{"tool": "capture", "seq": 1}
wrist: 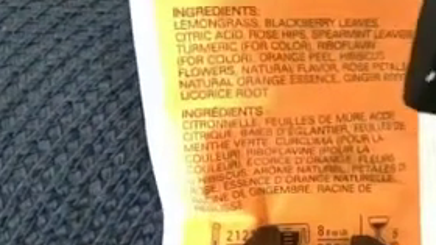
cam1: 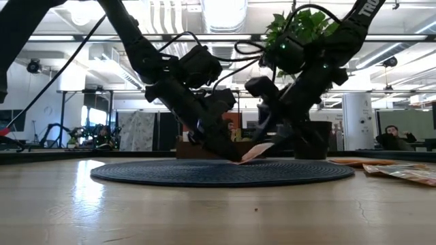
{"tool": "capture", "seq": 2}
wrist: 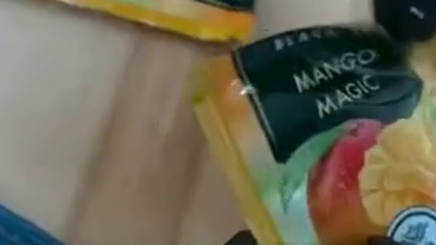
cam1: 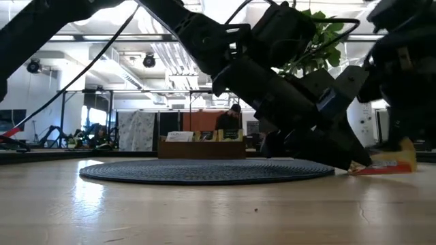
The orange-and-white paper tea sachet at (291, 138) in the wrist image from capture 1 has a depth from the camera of 10.4 centimetres.
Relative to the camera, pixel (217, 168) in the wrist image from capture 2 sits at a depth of 12.2 centimetres.
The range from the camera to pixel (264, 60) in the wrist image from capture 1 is 10.2 centimetres.
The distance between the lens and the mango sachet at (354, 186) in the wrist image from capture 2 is 10.4 centimetres.
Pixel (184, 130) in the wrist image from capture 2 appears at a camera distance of 12.5 centimetres.
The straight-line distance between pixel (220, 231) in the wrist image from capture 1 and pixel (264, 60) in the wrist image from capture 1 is 3.7 centimetres.
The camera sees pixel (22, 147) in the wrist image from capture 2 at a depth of 11.3 centimetres.
